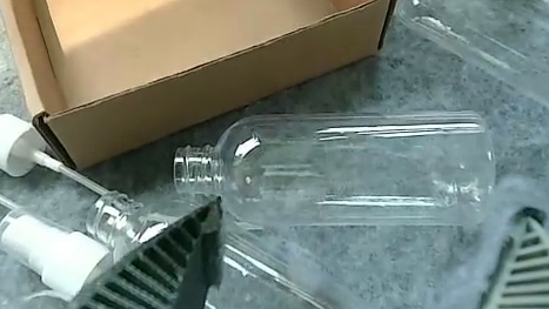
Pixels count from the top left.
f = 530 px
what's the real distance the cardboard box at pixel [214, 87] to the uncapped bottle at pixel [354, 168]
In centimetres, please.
6.7 cm or so.
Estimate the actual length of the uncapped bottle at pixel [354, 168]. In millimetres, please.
131 mm.
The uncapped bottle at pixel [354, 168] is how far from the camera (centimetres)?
It's roughly 22.0 cm from the lens.
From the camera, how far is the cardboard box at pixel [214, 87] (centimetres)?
Somewhere near 21.5 cm.
